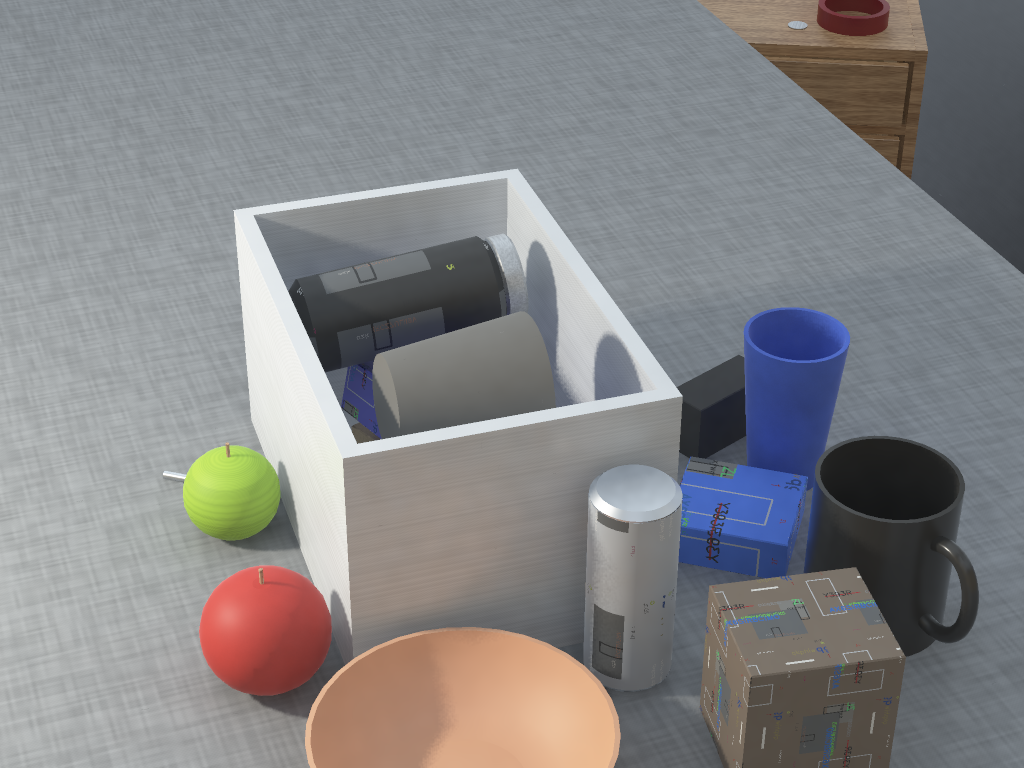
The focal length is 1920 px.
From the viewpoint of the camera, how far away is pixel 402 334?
123.6 centimetres

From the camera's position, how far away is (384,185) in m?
1.681

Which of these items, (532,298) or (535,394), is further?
(532,298)

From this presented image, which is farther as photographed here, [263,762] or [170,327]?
[170,327]

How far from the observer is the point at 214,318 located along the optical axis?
149.3 centimetres

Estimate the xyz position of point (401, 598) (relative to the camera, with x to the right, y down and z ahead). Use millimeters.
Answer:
(-64, 124, 1112)

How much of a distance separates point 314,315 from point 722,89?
0.753 m

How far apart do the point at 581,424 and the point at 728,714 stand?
7.12 inches

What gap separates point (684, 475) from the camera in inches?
50.07

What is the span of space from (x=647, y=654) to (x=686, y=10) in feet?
3.466

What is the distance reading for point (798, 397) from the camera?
1251 millimetres

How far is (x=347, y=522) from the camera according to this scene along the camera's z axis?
107.0 cm

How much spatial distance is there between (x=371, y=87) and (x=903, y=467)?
32.92 inches

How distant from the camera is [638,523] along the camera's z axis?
1.066 m

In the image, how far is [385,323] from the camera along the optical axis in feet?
4.033

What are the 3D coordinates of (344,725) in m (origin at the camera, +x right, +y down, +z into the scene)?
(-0.094, 0.192, 1.078)

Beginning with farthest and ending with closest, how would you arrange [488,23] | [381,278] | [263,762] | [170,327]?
[488,23]
[170,327]
[381,278]
[263,762]
